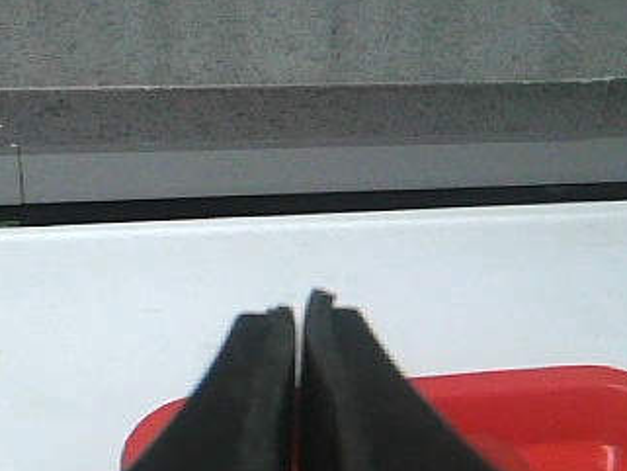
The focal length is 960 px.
Between the surface at (389, 75) and the surface at (403, 452), which is further from where the shot was taken? Reply in plain English.
Answer: the surface at (389, 75)
closer one? the surface at (247, 360) / the surface at (307, 106)
Reply in plain English.
Answer: The surface at (247, 360) is closer.
Okay, the surface at (588, 432) versus the surface at (475, 63): which one's closer to the camera? Reply in plain English.
Answer: The surface at (588, 432) is the nearer one.
Checking: how far is the surface at (129, 147) from my camera right now? Use mm. Reply in plain English.
Answer: It's roughly 596mm from the lens.
Judging from the image, how far is the surface at (588, 432) from the surface at (247, 360)? Use mm. Reply in plain English.
Answer: The distance is about 411mm.
